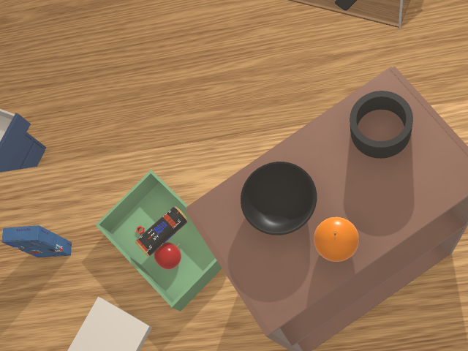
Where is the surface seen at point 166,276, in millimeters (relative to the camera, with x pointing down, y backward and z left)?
(256, -1596, 172)

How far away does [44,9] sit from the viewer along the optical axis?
9.997 feet

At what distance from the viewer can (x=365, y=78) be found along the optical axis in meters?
2.59

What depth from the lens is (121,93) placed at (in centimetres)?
280.1

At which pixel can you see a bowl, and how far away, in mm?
[278,198], 1016 mm

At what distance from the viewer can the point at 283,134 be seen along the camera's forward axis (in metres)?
1.66

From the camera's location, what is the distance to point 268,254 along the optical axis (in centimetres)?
99.4

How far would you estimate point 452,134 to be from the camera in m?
1.00

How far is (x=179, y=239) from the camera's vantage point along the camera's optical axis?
1.62 m

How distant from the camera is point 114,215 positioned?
162.7 cm

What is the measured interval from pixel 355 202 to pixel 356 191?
18 millimetres

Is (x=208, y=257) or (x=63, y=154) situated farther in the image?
(x=63, y=154)

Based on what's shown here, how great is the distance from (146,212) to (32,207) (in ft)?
1.10

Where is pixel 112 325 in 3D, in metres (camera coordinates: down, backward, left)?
(0.373, -1.559, 0.301)

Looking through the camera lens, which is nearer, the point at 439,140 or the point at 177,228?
the point at 439,140

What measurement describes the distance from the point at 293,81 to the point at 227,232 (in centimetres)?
172.2

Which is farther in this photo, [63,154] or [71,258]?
[63,154]

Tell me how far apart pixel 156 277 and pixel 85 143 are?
4.269 ft
